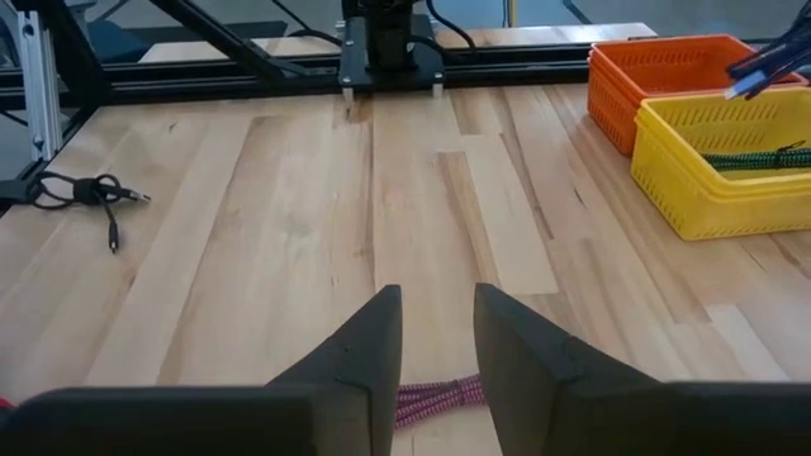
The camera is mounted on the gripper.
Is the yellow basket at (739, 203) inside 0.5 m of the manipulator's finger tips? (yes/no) Yes.
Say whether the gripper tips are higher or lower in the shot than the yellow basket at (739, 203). Lower.
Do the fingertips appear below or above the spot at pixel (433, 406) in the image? Above.
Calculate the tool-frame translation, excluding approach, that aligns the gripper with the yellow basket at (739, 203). 0.225 m to the right / 0.026 m down.
